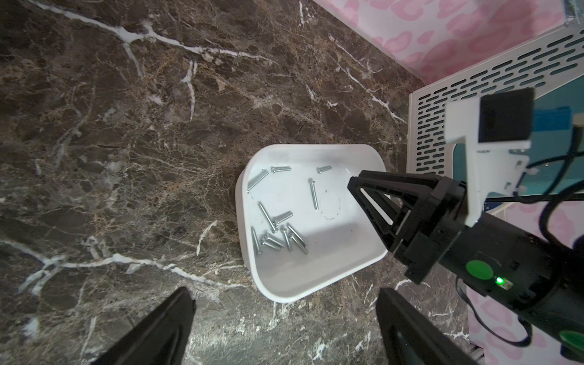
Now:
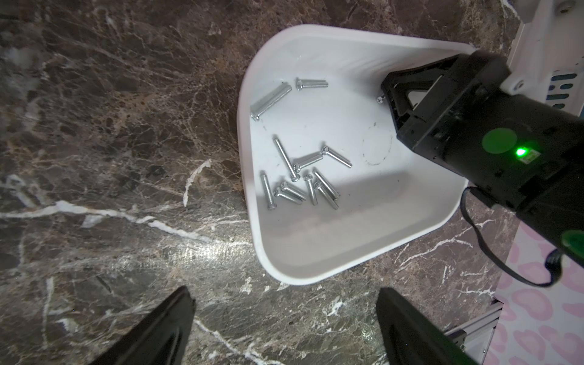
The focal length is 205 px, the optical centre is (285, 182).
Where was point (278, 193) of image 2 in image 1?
[263, 242]
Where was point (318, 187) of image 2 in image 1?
[292, 237]
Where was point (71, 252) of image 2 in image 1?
[114, 294]
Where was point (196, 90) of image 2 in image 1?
[210, 177]
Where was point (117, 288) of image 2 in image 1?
hidden
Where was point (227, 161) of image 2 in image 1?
[227, 221]
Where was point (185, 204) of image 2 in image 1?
[198, 254]
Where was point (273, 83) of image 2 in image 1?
[257, 170]
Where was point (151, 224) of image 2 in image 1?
[172, 270]
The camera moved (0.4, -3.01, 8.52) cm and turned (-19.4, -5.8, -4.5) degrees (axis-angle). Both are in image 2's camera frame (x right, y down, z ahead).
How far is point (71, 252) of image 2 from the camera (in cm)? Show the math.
Same point in image 1: (114, 294)
Lens distortion: small, but non-square pixels can throw off triangulation
Estimated depth ~ 14.0 cm
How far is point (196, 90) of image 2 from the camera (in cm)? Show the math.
Same point in image 1: (210, 177)
Lens distortion: small, but non-square pixels can throw off triangulation
Estimated depth ~ 15.0 cm
